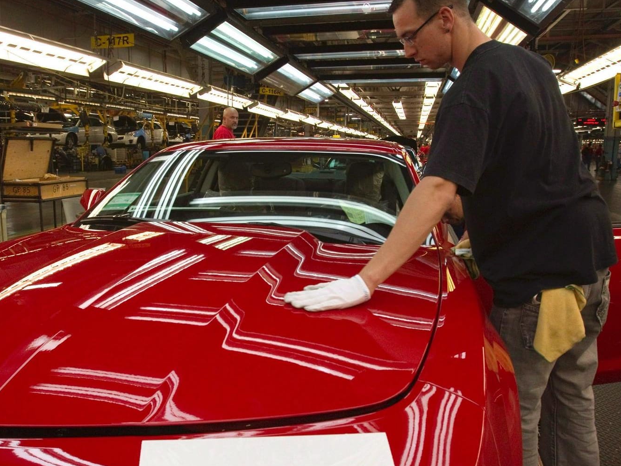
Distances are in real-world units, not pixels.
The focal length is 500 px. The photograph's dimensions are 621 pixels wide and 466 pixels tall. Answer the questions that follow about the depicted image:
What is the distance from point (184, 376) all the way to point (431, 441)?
421 millimetres

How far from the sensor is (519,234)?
4.70 ft

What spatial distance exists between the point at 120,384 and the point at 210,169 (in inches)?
69.8

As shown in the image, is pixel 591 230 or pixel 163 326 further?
pixel 591 230

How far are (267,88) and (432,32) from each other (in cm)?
1150

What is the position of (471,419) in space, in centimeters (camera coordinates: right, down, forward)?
(26, 31, 86)

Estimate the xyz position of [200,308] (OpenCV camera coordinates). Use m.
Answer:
(-0.24, 0.17, 1.09)

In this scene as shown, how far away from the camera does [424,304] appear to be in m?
1.24

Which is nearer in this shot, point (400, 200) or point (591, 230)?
point (591, 230)

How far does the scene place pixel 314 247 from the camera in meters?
1.67

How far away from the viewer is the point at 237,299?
1.15 m

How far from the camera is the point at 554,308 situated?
1.41 meters

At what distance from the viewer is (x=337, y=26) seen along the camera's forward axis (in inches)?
174

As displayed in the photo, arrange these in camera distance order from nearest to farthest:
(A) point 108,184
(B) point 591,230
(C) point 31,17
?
1. (B) point 591,230
2. (C) point 31,17
3. (A) point 108,184

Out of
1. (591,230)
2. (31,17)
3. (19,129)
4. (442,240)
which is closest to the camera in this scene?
(591,230)

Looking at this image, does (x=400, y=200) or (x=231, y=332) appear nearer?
(x=231, y=332)

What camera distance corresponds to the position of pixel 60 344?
924mm

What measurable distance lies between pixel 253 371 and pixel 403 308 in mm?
455

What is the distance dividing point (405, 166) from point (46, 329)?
157 cm

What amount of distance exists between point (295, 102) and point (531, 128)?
19014 millimetres

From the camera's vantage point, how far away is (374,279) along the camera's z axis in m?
1.22

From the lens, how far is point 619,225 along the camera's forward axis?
6.94ft

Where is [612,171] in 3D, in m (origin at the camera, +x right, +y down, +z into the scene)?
(11.84, -2.42, 21.23)
